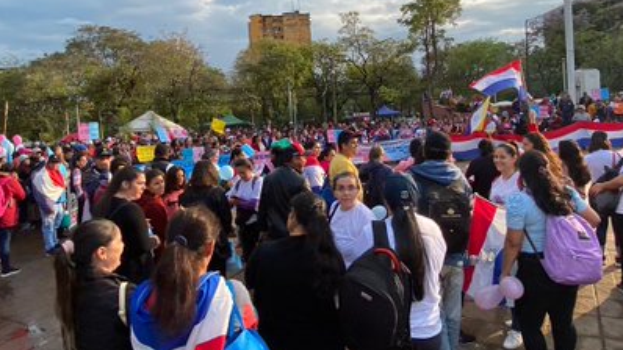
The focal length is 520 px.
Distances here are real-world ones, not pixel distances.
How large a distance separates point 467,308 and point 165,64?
1259 inches

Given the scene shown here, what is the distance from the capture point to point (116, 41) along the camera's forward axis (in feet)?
126

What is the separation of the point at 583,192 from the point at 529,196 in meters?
1.88

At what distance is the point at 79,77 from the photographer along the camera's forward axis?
127ft

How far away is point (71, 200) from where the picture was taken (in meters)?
9.31

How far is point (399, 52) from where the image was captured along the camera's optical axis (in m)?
38.7

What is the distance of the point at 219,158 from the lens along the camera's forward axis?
11831 millimetres

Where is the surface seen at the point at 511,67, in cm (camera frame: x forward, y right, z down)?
(989, 391, -210)

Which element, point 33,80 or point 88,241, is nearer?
point 88,241

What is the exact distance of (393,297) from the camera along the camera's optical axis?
247 cm

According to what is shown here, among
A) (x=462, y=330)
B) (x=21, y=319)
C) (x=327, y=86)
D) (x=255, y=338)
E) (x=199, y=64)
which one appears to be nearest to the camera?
(x=255, y=338)

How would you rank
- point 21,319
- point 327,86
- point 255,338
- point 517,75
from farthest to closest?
point 327,86
point 517,75
point 21,319
point 255,338

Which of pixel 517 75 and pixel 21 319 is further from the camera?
pixel 517 75

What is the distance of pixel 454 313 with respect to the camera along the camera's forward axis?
140 inches

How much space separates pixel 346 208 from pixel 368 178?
194cm

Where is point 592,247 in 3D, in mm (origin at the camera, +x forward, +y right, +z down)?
(3139, 1719, 441)

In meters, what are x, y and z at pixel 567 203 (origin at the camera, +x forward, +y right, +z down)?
(3.19, 1.60, 0.18)

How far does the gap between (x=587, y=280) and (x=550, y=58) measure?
49.2 meters

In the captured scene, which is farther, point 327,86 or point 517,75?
point 327,86

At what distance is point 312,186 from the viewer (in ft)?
19.7

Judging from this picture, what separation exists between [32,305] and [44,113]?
33.2m

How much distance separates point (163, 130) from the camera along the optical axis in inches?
721

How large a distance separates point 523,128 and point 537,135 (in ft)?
28.5
